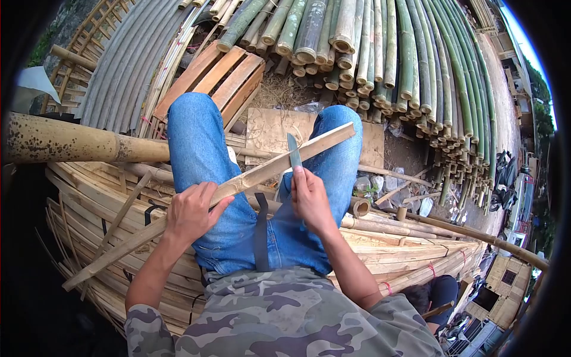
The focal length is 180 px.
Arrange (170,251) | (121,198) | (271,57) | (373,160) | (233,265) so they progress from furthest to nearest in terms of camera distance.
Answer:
(373,160) → (271,57) → (121,198) → (233,265) → (170,251)

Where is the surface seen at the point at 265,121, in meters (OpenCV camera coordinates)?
(-0.123, -0.373, 1.223)

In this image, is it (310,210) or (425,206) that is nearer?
(310,210)

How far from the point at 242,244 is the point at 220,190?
0.133 metres

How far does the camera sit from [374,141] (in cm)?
139.0

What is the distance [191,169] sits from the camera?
0.296m

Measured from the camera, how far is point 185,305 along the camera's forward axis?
51.4 centimetres

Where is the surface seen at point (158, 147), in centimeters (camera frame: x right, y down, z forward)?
(-47.8, -10.9, 57.7)

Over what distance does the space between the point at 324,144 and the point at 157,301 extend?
1.548 ft

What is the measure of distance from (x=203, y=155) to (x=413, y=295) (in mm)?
783

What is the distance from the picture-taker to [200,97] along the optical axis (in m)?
0.297

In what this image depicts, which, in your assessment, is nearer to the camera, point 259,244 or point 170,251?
point 170,251

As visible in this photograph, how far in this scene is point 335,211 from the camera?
1.229 feet

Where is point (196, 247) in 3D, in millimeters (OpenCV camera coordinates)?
(-185, 155, 340)

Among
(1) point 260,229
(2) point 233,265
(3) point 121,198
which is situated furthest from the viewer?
(3) point 121,198

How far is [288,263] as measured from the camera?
1.094 feet

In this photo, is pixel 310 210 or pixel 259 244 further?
pixel 259 244

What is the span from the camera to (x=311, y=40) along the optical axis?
62.2 centimetres

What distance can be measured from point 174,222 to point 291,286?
231 millimetres

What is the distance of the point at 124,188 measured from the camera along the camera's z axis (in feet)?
1.547

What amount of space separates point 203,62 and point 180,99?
717 millimetres

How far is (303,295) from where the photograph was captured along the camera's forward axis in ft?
0.827

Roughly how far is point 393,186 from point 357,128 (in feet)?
4.397
